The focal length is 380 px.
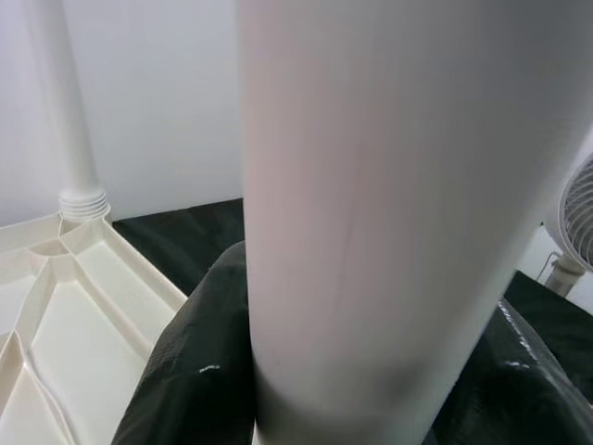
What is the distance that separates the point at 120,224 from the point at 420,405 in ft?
1.564

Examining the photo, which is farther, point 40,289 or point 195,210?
point 195,210

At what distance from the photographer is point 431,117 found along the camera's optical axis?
4.8 centimetres

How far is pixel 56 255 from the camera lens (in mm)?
388

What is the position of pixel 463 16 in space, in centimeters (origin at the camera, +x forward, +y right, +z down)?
(4.4, 1.9, -2.4)

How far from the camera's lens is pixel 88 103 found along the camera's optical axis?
397mm

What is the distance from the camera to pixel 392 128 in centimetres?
5.0

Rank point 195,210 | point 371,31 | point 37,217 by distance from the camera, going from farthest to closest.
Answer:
point 195,210 → point 37,217 → point 371,31

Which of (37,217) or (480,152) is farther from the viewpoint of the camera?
(37,217)

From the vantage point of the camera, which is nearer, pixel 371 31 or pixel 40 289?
pixel 371 31

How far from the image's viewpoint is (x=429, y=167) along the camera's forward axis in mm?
51

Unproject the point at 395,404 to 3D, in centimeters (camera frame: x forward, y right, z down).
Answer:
(5.7, 1.4, 2.8)

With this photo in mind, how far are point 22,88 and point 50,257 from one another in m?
0.165

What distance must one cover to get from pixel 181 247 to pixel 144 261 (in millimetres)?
76

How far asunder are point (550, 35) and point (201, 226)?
19.58 inches

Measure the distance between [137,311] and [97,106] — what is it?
0.226 m

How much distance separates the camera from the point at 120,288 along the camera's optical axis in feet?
1.191

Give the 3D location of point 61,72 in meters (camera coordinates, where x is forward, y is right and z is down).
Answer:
(0.370, -0.240, -0.149)

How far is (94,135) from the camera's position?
0.406m

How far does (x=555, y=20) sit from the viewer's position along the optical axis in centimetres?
4.2

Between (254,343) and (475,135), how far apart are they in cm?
4.5

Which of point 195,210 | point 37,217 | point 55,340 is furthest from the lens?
point 195,210

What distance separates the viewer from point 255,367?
2.44 inches
